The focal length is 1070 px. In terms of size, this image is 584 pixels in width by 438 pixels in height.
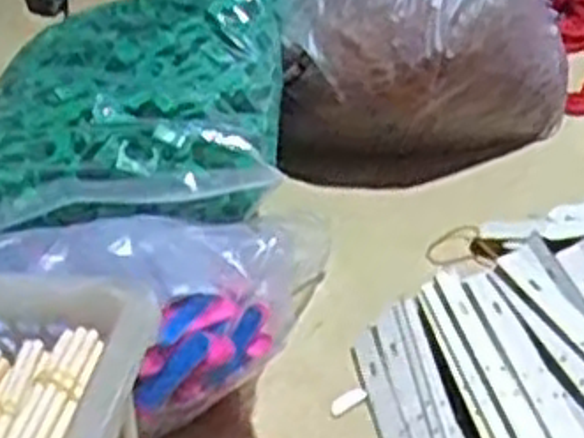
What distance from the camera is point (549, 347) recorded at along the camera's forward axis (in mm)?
567

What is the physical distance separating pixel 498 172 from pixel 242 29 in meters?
0.232

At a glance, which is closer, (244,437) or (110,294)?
(110,294)

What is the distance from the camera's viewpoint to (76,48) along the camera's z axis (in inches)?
32.39

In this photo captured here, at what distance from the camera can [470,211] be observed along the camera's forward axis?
80.5 centimetres

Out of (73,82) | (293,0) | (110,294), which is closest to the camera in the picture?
(110,294)

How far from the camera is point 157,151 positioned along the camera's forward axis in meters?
0.659

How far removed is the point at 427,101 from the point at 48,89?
275 mm

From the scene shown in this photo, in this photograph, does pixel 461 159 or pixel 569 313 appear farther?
pixel 461 159

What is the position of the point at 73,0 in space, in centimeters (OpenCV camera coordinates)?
(-24.0, -23.9, 116.9)

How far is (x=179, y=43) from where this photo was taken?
767 millimetres

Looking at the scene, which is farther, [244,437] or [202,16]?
[202,16]

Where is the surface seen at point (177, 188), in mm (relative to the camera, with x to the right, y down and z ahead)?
(-68, -18, 631)

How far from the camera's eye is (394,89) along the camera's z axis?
786mm

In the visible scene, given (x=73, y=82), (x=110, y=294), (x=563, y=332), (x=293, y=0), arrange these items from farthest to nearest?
1. (x=293, y=0)
2. (x=73, y=82)
3. (x=563, y=332)
4. (x=110, y=294)

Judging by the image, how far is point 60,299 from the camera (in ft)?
1.473

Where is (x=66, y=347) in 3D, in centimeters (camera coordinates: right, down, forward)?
(-9.1, 5.1, 43.2)

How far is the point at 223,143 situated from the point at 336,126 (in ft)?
0.640

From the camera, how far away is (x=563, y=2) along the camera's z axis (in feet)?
3.391

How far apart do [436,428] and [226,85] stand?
0.934 ft

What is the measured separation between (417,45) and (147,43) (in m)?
0.196

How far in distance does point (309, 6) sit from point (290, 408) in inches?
13.51

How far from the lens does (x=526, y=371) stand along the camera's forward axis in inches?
22.22
